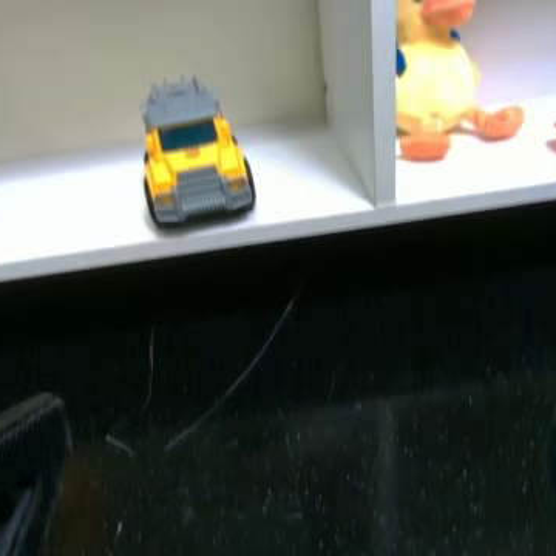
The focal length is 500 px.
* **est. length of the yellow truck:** 8.7 cm
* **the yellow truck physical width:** 5.7 cm
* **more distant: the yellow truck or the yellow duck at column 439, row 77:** the yellow duck
